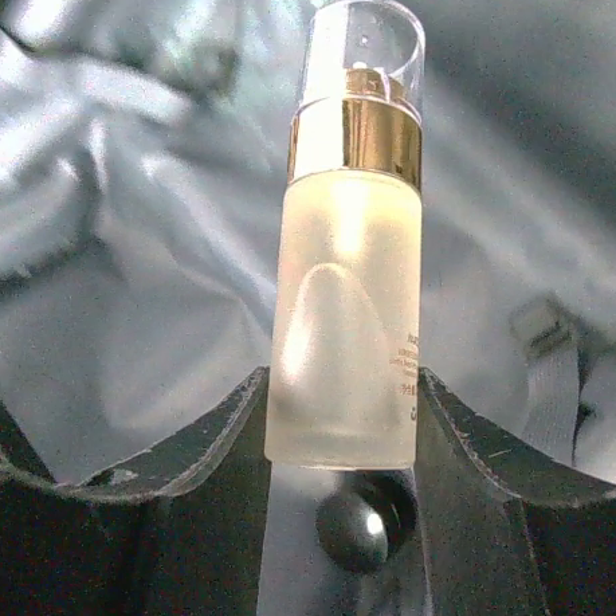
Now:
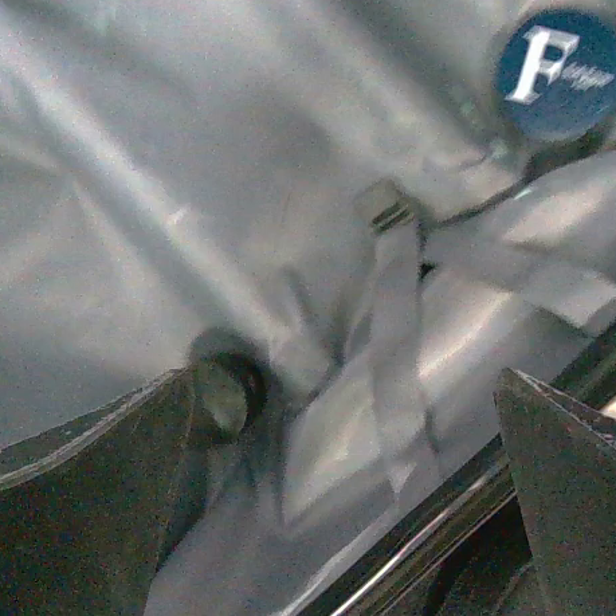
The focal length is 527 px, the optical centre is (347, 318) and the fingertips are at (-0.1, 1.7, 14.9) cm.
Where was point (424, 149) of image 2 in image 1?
[586, 266]
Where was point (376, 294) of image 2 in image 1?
[528, 434]
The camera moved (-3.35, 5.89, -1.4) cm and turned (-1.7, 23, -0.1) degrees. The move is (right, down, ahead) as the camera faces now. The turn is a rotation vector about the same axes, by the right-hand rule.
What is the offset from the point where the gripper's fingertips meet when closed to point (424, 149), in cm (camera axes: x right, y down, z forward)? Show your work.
Match in image 1: (586, 266)
Lens distortion: small
Corrected for the turn = (586, 266) rotated by (1.7, -23, 0.1) degrees = (360, 256)
Parallax in y = 256 - 149 = 107 px
Pixels from centre = 256 - 318 = -62 px
Depth = (focal length · move down - pixels from centre · move ahead) / parallax = (527 · 5.89 - (-62) · (-1.4)) / 107 = (3104.03 - 86.8) / 107 = 3017.23 / 107 = 28.2 cm
Right of the camera = (x - centre x) · depth / focal length = (424 - 347) · 28.2 / 527 = 4.1 cm
Down from the camera = (y - centre y) · depth / focal length = (149 - 318) · 28.2 / 527 = -9.0 cm
From the fingertips = (right, down, depth) - fingertips = (4.1, -9.0, 28.2) - (-0.1, 1.7, 14.9) = (4.2, -10.7, 13.3) cm
Between the fingers? no
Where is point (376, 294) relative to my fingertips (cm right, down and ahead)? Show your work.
Match in image 1: (528, 434)
Lens distortion: small
Corrected for the turn = (528, 434) rotated by (1.7, -23, 0.1) degrees = (309, 412)
Parallax in y = 412 - 294 = 118 px
Pixels from centre = 412 - 318 = 94 px
Depth = (focal length · move down - pixels from centre · move ahead) / parallax = (527 · 5.89 - 94 · (-1.4)) / 118 = (3104.03 - (-131.6)) / 118 = 3235.63 / 118 = 27.4 cm
Right of the camera = (x - centre x) · depth / focal length = (376 - 347) · 27.4 / 527 = 1.5 cm
Down from the camera = (y - centre y) · depth / focal length = (294 - 318) · 27.4 / 527 = -1.2 cm
From the fingertips = (right, down, depth) - fingertips = (1.5, -1.2, 27.4) - (-0.1, 1.7, 14.9) = (1.6, -2.9, 12.5) cm
Between the fingers? no
